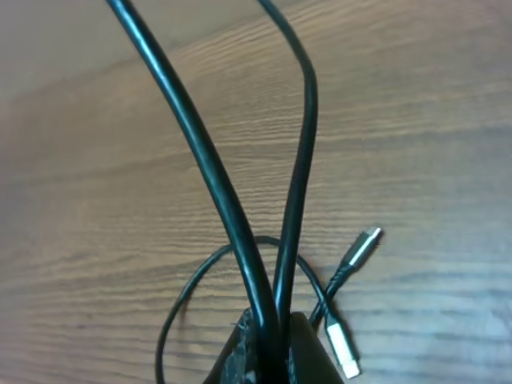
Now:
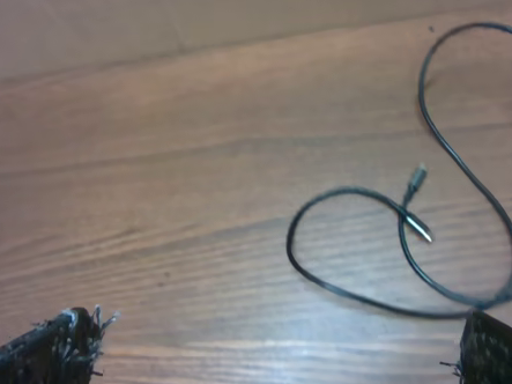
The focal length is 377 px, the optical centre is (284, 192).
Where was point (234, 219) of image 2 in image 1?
[164, 254]
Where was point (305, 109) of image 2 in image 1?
[275, 106]
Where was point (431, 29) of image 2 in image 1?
out of view
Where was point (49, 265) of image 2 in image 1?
[14, 283]
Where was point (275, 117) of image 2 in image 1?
[239, 118]
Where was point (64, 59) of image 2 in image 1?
[74, 65]
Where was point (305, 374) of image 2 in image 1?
out of view
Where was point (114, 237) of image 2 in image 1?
[64, 261]
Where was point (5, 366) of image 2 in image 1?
on the gripper
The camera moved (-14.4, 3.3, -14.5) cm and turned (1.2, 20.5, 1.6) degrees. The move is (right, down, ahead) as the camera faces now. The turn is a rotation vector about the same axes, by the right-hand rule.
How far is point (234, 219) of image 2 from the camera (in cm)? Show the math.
In image 1: (164, 254)
Lens distortion: small
With the camera's turn undone = (164, 254) rotated by (-1.2, -20.5, -1.6) degrees = (-11, 282)
Disparity in x = -11 - 234 = -245 px
Pixels from centre = -11 - 284 = -295 px
Depth = (focal length * move right - pixels from centre * move ahead) / disparity = (377 * (-14.4) - (-295) * (-14.5)) / (-245) = (-5428.8 - 4277.5) / (-245) = -9706.3 / (-245) = 39.6 cm
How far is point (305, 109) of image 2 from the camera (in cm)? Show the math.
In image 1: (275, 106)
Lens distortion: small
With the camera's turn undone = (275, 106) rotated by (-1.2, -20.5, -1.6) degrees = (131, 110)
Disparity in x = 131 - 305 = -174 px
Pixels from centre = 131 - 284 = -153 px
Depth = (focal length * move right - pixels from centre * move ahead) / disparity = (377 * (-14.4) - (-153) * (-14.5)) / (-174) = (-5428.8 - 2218.5) / (-174) = -7647.3 / (-174) = 44.0 cm
